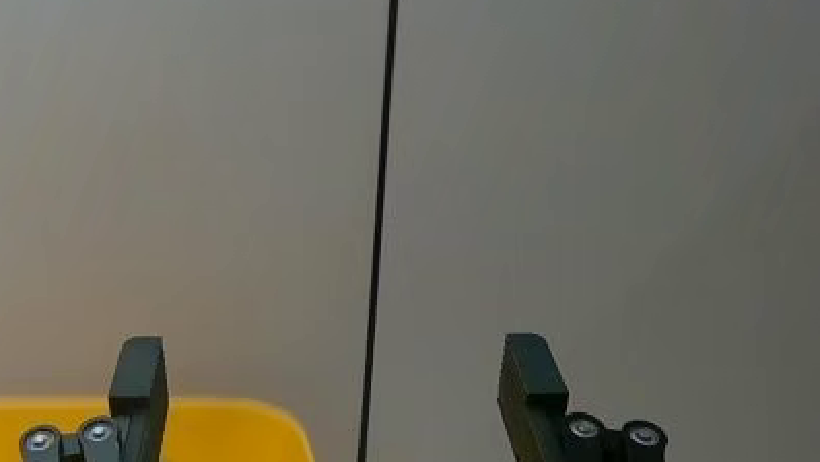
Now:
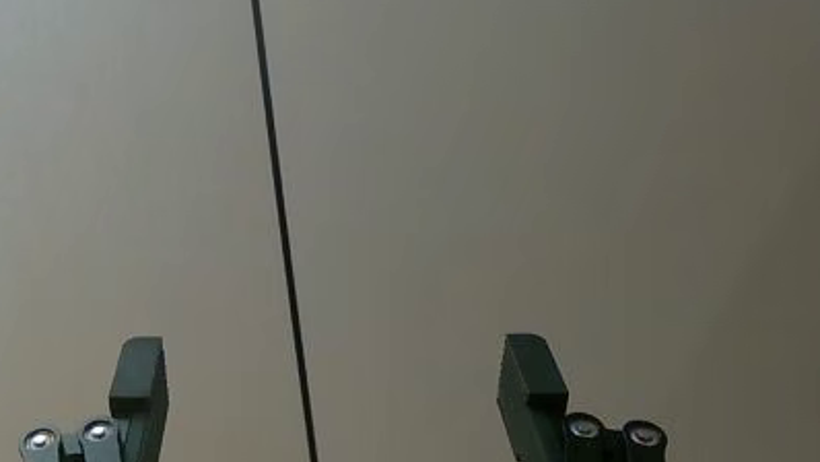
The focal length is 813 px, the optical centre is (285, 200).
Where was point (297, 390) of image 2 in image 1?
[382, 64]
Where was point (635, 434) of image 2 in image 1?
on the gripper
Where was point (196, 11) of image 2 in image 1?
out of view
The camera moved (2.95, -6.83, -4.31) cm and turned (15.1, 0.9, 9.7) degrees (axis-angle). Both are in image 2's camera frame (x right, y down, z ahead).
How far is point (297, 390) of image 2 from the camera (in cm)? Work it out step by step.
Match in image 1: (382, 64)
Lens distortion: small
Without the rotation = (382, 64) rotated by (-15.1, -0.9, -9.7) degrees = (362, 266)
Shift in y = 266 − 390 = -124 px
Pixels from centre = 266 − 200 = 66 px
Depth = (focal length × move down − pixels from centre × move ahead) / shift = (813 × (-6.83) − 66 × (-4.31)) / (-124) = (-5552.79 − (-284.46)) / (-124) = -5268.33 / (-124) = 42.5 cm
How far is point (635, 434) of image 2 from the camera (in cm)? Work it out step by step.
Match in image 1: it moves with the camera, so can't triangulate
Estimated depth ≈ 14.7 cm
